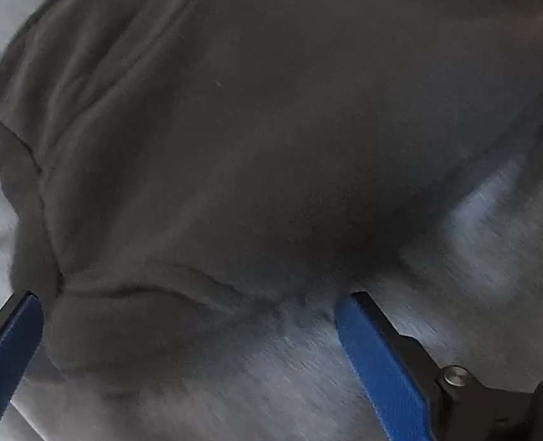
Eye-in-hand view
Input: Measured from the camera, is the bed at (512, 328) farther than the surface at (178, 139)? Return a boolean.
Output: false
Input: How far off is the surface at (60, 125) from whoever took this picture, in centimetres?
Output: Depth: 18.0 centimetres.
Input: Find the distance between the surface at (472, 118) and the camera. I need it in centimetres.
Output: 10.3 centimetres.
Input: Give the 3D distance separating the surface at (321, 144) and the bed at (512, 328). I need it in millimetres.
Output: roughly 82 millimetres
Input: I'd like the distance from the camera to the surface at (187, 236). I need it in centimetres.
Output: The surface at (187, 236) sits about 11.6 centimetres away.
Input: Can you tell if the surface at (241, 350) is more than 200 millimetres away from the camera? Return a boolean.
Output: false
